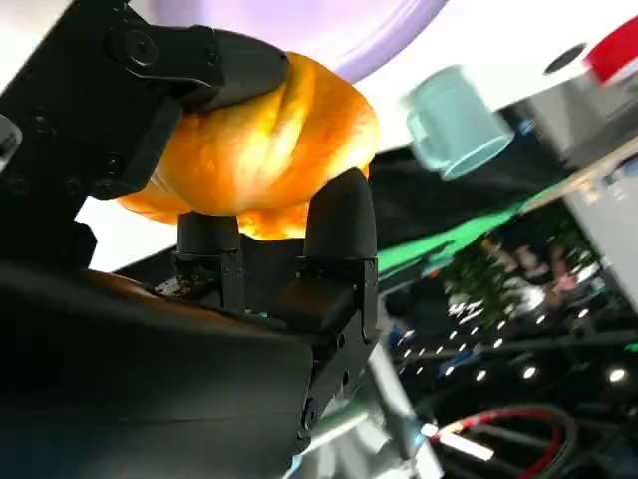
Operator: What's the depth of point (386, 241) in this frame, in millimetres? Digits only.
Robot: 862
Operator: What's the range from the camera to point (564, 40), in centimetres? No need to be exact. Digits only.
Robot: 47
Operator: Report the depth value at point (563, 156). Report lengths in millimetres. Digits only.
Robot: 1048
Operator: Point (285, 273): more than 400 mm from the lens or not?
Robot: Yes
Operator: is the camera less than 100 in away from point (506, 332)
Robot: No
